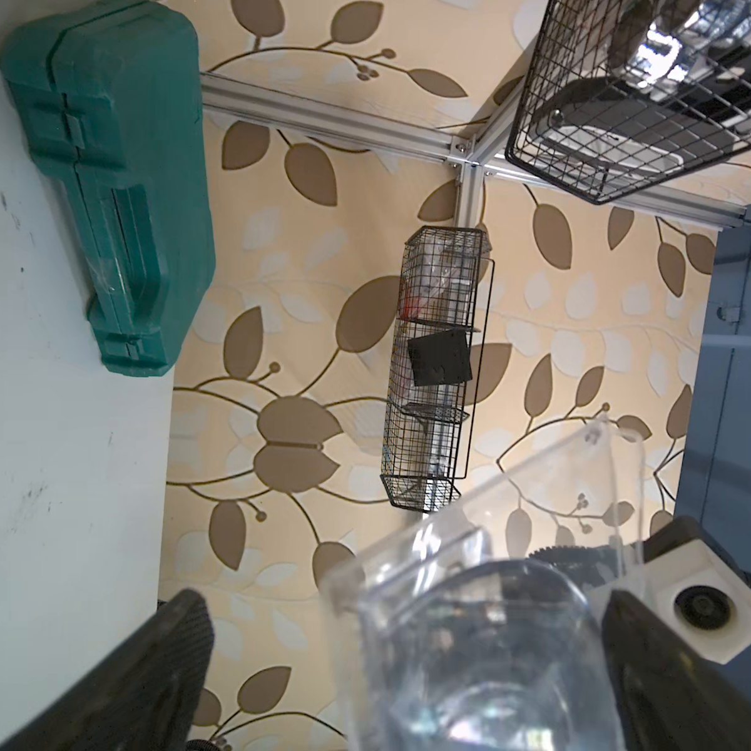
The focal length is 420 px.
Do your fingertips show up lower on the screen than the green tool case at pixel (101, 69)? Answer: yes
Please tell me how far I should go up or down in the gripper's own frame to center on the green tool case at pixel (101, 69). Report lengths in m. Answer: 0.127 up
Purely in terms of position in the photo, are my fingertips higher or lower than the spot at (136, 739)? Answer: higher
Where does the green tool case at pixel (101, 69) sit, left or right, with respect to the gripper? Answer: left
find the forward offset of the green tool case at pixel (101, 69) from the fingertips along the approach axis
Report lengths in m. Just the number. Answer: 0.227
